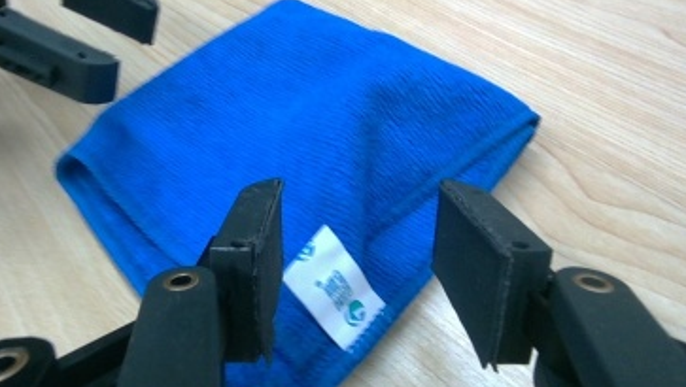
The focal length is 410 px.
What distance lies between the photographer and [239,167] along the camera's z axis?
169 mm

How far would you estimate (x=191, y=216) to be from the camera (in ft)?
0.53

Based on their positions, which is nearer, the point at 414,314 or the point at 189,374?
the point at 189,374

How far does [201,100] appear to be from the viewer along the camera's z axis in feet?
0.62

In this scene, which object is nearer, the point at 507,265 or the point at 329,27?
the point at 507,265

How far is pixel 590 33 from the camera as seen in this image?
0.697ft

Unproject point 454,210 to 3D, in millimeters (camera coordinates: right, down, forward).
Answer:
(24, 4, 91)

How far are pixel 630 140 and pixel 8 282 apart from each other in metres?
0.27

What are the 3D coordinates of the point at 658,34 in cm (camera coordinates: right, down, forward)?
(15.4, -7.8, 20.6)

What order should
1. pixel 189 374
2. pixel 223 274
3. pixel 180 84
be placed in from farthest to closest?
pixel 180 84, pixel 223 274, pixel 189 374

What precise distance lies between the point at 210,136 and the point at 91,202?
6.1 cm

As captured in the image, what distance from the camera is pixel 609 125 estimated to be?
18.0 cm

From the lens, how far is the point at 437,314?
5.68 inches

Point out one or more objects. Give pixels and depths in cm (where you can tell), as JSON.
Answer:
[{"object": "small white care tag", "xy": [333, 297], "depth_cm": 13.5}, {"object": "folded blue cloth", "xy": [303, 138]}]

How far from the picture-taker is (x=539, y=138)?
180mm

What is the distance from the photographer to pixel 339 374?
0.13 meters

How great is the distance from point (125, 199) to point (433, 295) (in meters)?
0.13

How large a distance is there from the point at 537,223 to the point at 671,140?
0.232ft
